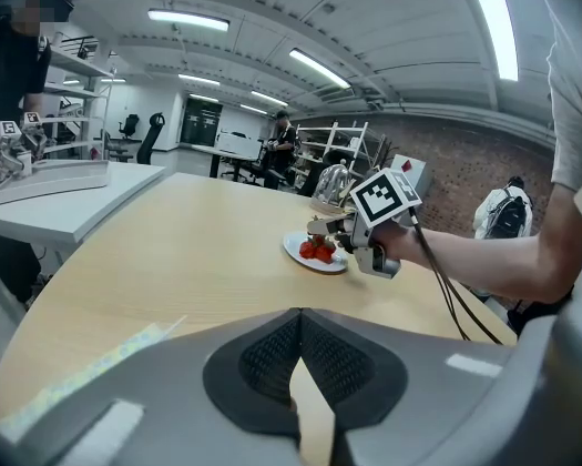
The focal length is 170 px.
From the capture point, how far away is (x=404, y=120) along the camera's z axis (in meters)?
2.47

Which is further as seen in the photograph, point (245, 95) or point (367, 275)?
point (245, 95)

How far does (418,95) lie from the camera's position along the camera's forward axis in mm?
2050

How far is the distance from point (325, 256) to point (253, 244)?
14.8 cm

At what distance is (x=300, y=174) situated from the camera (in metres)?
4.45

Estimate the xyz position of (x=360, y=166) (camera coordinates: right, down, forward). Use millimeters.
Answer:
(1551, -1477, 3410)

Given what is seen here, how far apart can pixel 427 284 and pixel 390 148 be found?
3417mm

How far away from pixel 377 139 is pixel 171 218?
3779 millimetres

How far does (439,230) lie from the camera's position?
2098 mm

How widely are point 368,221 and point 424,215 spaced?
2.96 m

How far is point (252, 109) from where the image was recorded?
4.85m

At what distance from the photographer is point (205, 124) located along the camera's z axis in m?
4.94

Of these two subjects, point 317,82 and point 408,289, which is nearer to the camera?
point 408,289

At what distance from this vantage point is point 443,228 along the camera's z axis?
2.04 meters

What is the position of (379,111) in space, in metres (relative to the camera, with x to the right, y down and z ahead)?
(1.850, -2.570, 2.793)

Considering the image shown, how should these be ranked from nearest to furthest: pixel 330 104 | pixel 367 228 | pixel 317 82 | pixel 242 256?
1. pixel 367 228
2. pixel 242 256
3. pixel 317 82
4. pixel 330 104

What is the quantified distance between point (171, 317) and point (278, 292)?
0.14 m

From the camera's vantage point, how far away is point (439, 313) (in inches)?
10.82

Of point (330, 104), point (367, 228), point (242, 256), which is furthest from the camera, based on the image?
point (330, 104)

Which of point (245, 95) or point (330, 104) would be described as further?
point (245, 95)

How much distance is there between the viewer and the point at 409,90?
6.677 feet

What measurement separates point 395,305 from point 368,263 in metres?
0.12

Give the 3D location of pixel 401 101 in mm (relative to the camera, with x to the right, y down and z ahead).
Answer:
(1913, -2301, 2113)
